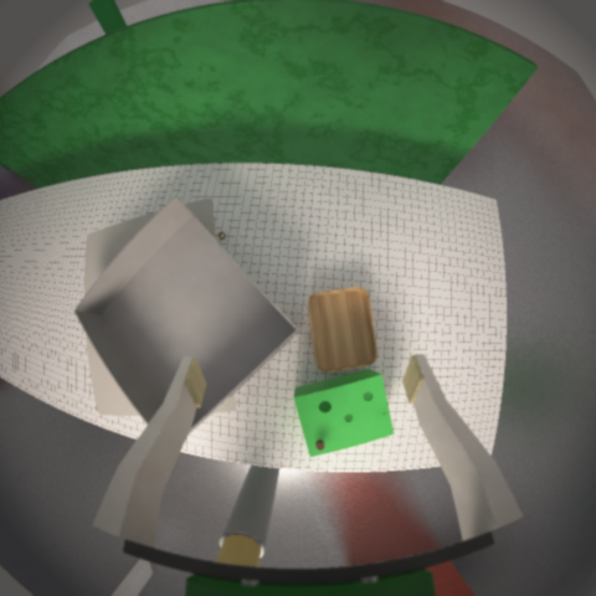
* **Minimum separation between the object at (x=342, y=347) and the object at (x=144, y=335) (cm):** 1.6 cm
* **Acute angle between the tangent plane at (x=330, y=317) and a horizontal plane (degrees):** 0 degrees
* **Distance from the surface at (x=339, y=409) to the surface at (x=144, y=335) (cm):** 35.2 cm
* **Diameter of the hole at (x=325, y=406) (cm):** 1.7 cm
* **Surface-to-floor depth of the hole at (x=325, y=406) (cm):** 1.5 cm
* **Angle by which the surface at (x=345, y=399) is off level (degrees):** 0 degrees
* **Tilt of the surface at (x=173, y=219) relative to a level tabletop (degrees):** 90 degrees
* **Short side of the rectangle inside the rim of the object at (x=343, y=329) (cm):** 9.1 cm
